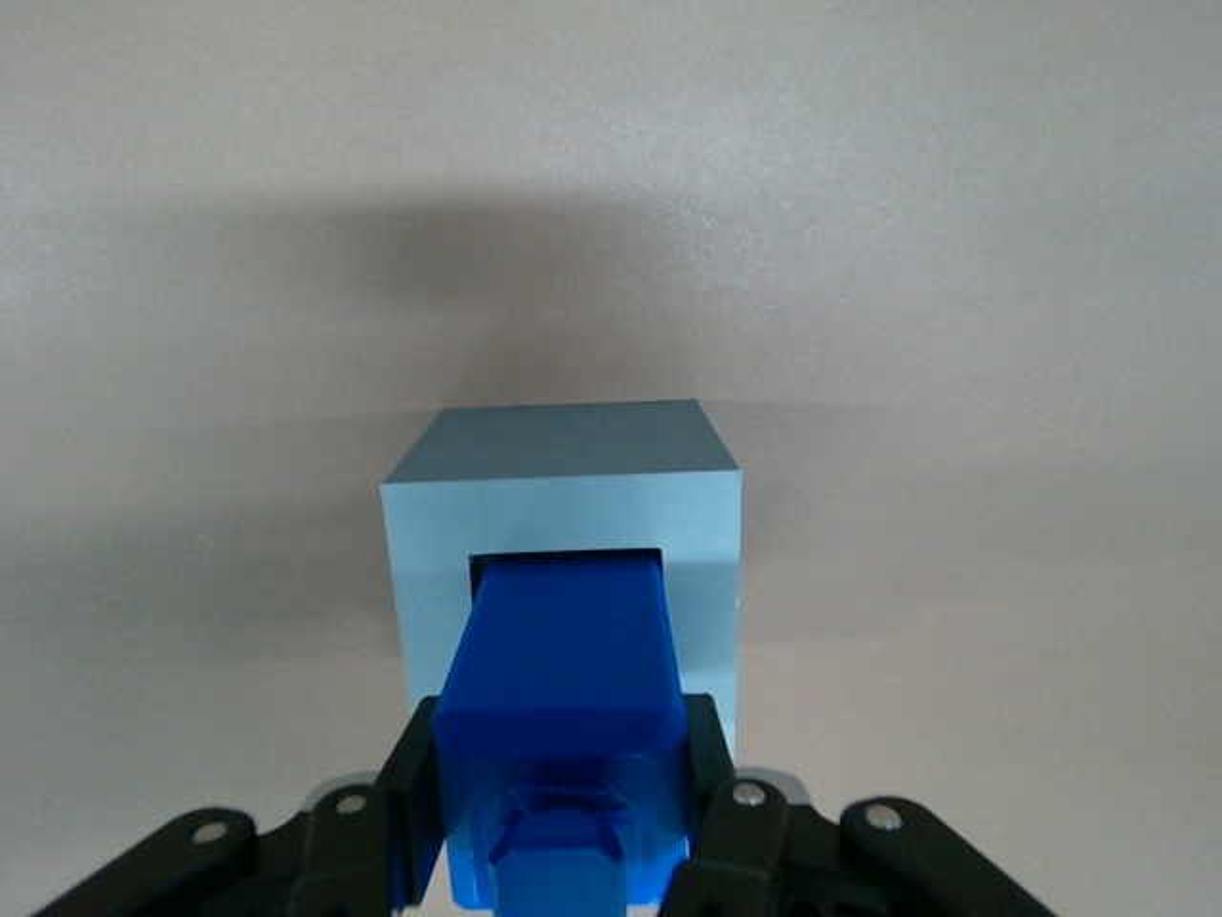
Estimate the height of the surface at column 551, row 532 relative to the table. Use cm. 7.9 cm.
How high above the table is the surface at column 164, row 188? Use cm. 0.0 cm.
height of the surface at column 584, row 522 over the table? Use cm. 8.0 cm.
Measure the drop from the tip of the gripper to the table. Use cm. 12.0 cm.
